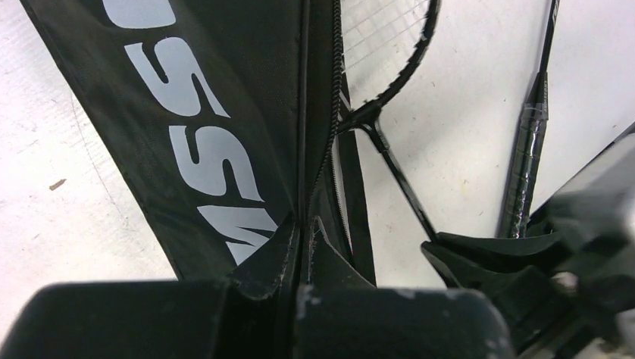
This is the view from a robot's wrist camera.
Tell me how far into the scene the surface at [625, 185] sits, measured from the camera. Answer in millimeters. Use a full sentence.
In camera coordinates, the surface at [625, 185] has a depth of 80 millimeters.
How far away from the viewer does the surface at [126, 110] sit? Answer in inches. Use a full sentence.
The surface at [126, 110] is at a depth of 9.3 inches.
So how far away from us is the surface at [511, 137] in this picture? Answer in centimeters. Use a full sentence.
The surface at [511, 137] appears at a camera distance of 37.0 centimeters.
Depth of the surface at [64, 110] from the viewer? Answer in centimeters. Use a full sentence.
From the viewpoint of this photo, the surface at [64, 110] is 22.7 centimeters away.
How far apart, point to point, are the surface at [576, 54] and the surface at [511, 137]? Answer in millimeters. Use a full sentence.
The surface at [576, 54] and the surface at [511, 137] sit about 120 millimeters from each other.
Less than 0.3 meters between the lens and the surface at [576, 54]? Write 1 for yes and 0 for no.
0
